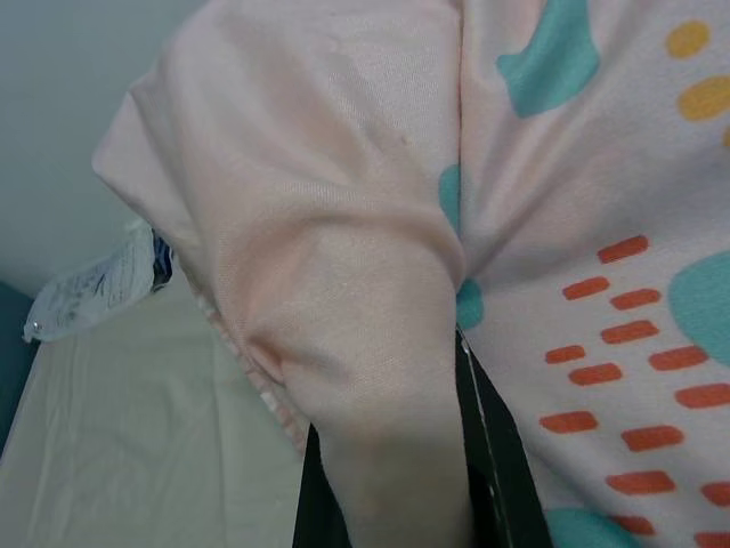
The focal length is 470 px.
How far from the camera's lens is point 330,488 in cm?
6.0

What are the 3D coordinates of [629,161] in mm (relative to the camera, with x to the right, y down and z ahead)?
(48, -20, 86)

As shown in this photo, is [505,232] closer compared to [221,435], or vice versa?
[505,232]

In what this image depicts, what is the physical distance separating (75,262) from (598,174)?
0.96 meters

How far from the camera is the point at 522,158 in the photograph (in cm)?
9.7

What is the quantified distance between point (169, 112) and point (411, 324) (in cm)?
9.2

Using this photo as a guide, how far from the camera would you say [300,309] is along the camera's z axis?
2.56 inches

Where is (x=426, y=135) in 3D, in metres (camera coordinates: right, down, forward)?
(0.012, -0.028, 0.095)

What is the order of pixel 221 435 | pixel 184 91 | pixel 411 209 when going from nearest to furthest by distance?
pixel 411 209 → pixel 184 91 → pixel 221 435

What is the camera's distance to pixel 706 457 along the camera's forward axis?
75 mm

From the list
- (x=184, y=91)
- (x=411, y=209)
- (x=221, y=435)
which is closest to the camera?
(x=411, y=209)

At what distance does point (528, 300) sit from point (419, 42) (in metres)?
0.06

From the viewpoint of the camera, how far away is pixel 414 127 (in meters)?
0.10

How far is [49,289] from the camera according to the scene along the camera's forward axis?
84.3 centimetres

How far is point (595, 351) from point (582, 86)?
2.05 inches

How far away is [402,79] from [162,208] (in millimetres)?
75

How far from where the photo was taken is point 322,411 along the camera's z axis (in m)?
0.06

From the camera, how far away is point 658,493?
0.248ft

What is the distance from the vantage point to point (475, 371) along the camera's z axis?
0.217ft

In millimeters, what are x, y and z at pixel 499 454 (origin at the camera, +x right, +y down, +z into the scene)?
(17, 24, 61)

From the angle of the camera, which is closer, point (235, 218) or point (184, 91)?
point (235, 218)

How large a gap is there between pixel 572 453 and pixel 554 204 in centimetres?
4.8

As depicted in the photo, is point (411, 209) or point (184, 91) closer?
point (411, 209)
